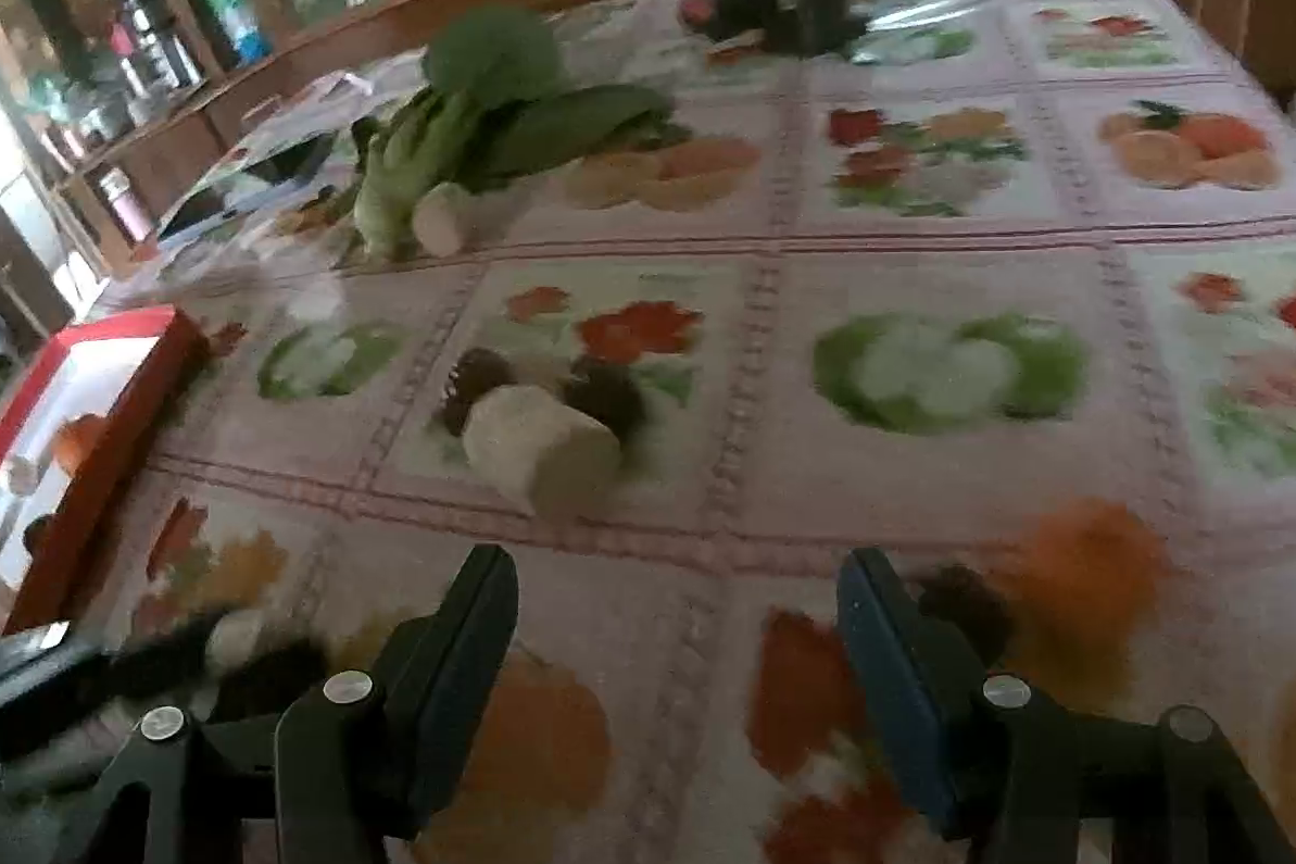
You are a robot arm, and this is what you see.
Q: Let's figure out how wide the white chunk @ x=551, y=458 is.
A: Looks like 0.028 metres.
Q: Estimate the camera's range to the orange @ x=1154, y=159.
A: It's roughly 0.210 metres from the lens.
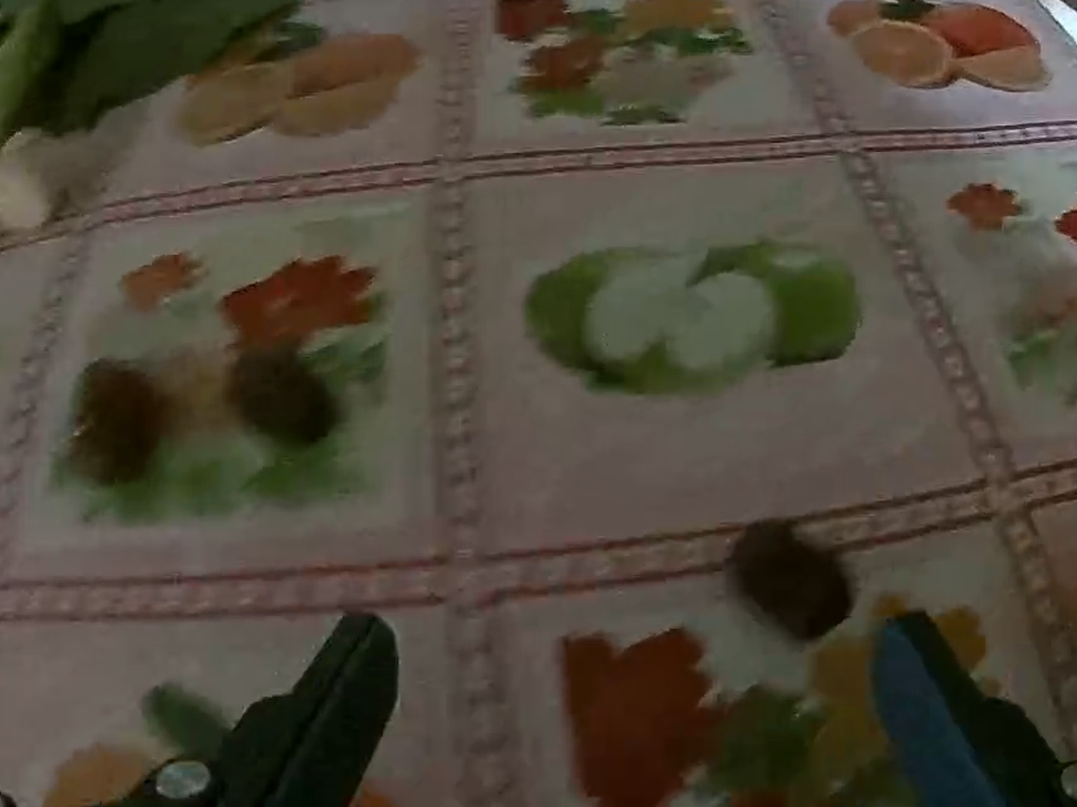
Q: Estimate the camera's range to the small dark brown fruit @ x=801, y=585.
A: It's roughly 0.154 metres from the lens.
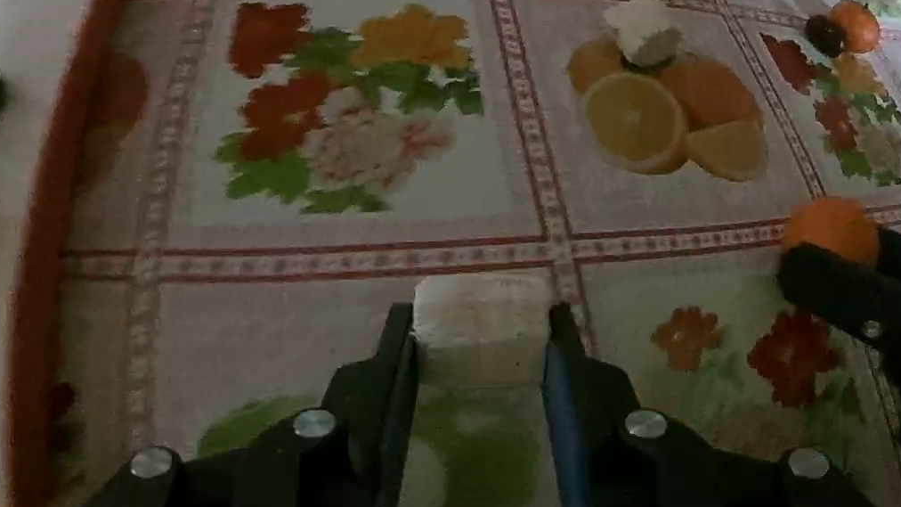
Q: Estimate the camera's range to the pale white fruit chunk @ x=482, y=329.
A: It's roughly 0.108 metres from the lens.
